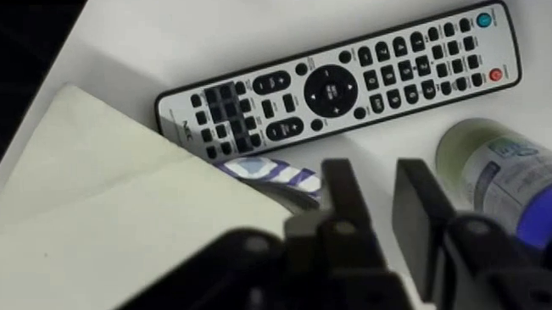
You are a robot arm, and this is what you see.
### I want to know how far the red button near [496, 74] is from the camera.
36.2 cm

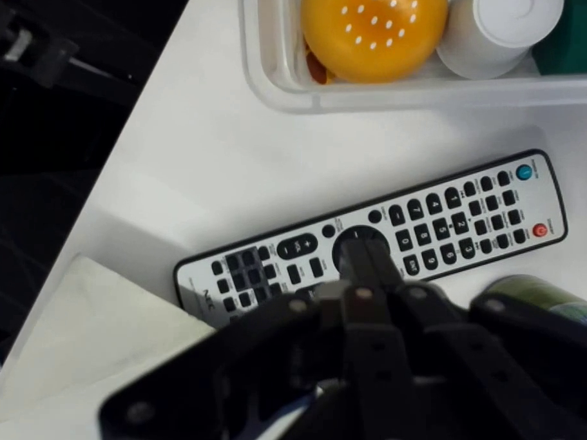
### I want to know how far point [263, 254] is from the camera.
25.4 cm

